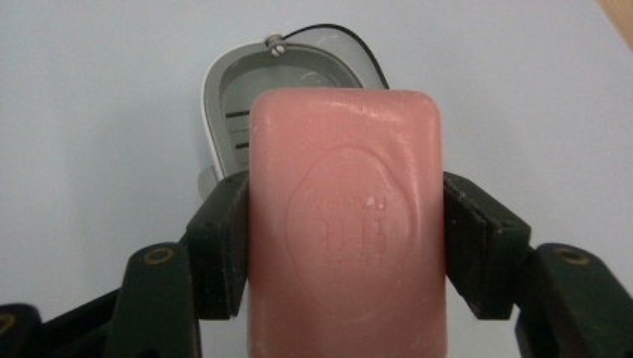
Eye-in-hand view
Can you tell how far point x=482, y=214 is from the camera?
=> 69 millimetres.
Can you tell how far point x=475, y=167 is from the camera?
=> 204 millimetres.
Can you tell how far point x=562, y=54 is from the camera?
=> 235 millimetres.
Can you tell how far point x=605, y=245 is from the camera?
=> 198 millimetres.
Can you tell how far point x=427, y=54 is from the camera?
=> 225 millimetres.
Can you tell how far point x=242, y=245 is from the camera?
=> 76 millimetres.
